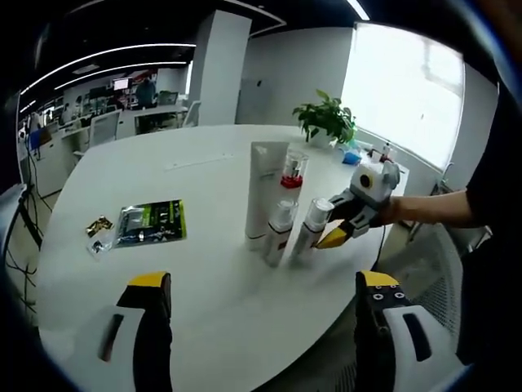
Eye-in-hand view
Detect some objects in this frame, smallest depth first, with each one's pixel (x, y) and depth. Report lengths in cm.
- white squeeze tube: [267, 159], 21.2 cm
- white squeeze tube: [280, 221], 22.5 cm
- white squeeze tube: [319, 212], 23.2 cm
- red and clear bottle: [291, 182], 25.6 cm
- black and green packet: [161, 221], 30.5 cm
- blue tissue pack: [352, 158], 82.7 cm
- green potted plant: [323, 123], 91.2 cm
- gray mesh chair: [191, 119], 179.6 cm
- gray mesh chair: [165, 97], 288.6 cm

